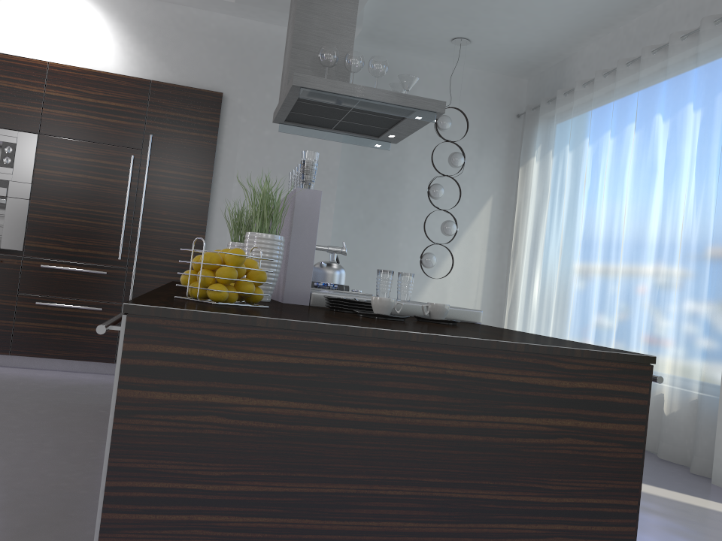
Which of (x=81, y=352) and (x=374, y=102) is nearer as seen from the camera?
(x=374, y=102)

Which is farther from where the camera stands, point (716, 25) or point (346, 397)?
point (716, 25)

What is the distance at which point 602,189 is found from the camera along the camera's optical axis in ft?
18.9

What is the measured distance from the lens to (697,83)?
4.67m

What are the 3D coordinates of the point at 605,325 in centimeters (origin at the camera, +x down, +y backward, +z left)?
(45, -546, -200)

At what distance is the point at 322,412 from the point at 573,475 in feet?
2.12

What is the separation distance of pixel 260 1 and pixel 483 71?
9.48 feet

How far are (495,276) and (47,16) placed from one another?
4976 millimetres

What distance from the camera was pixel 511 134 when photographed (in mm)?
7433

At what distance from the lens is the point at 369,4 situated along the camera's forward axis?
5.99m

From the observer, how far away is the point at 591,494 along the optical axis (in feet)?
5.36

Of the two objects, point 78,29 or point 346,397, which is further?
point 78,29

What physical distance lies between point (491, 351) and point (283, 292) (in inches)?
46.4

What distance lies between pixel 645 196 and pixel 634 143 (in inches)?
17.7

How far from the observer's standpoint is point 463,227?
7.29 metres

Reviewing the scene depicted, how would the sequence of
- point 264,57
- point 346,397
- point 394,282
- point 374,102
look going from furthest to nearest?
point 394,282 > point 264,57 > point 374,102 > point 346,397

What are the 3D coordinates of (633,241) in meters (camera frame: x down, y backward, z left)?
(-0.23, -5.18, -2.12)

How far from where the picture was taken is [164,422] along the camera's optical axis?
139cm

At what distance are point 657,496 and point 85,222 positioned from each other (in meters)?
4.60

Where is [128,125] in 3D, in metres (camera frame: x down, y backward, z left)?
(-1.21, -5.57, 1.94)

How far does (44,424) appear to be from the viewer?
3.70 metres

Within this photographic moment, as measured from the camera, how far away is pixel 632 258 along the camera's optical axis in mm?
5180

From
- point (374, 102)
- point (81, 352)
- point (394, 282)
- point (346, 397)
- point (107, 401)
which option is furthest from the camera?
point (394, 282)
